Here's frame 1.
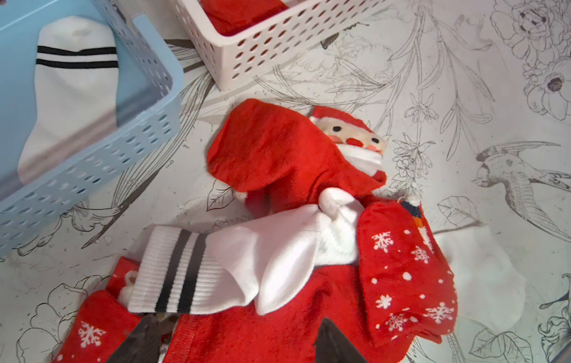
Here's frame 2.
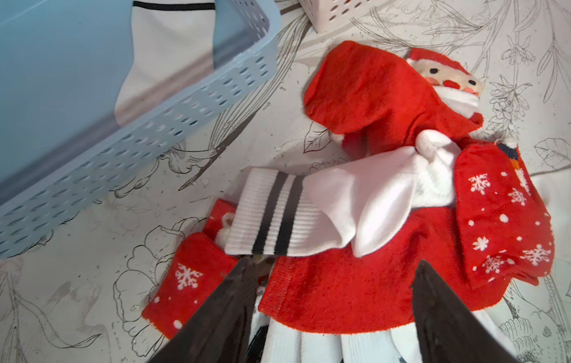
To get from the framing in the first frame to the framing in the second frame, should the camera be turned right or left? left
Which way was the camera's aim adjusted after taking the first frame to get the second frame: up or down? down
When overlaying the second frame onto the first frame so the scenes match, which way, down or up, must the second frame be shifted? down
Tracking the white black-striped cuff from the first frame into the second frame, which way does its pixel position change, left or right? right
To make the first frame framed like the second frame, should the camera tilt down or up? down
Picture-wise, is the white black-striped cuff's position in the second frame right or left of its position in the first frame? right
